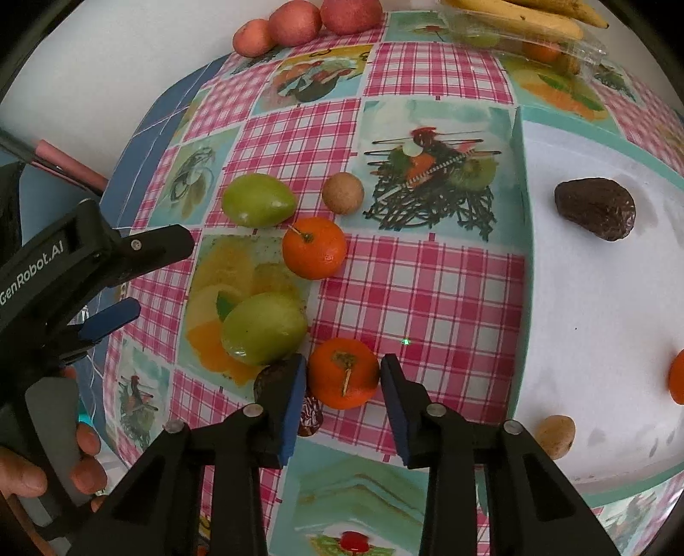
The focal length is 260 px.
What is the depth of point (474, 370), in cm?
12.4
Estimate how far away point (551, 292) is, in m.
0.111
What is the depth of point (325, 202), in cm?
15.2
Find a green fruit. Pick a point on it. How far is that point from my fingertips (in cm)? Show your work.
Where the fingertips would meet: at (343, 365), depth ≈ 12.9 cm
Green fruit: at (264, 327), depth ≈ 13.0 cm
Ahead = object depth − fingertip depth = 13.0 − 12.9 = 0.1 cm
Right of the fingertips ≈ -4.0 cm
Down from the fingertips ≈ -1.9 cm
Total distance = √(ahead² + right² + down²) = √(0.1² + (-4.0)² + (-1.9)²) = 4.4 cm
